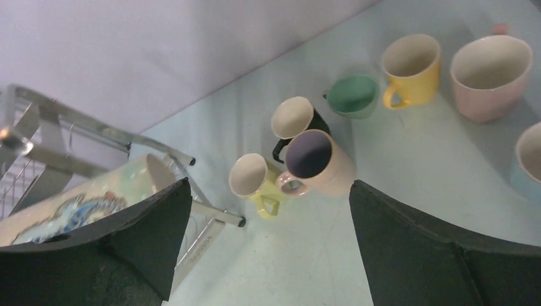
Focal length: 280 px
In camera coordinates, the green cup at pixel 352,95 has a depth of 53.6 centimetres.
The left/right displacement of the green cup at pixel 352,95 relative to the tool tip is 15.8 centimetres right.
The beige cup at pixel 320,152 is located 32.5 centimetres from the end effector's fingertips.
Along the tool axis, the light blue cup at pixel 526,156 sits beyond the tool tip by 10.1 centimetres.
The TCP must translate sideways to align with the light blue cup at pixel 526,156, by 27.8 centimetres right.
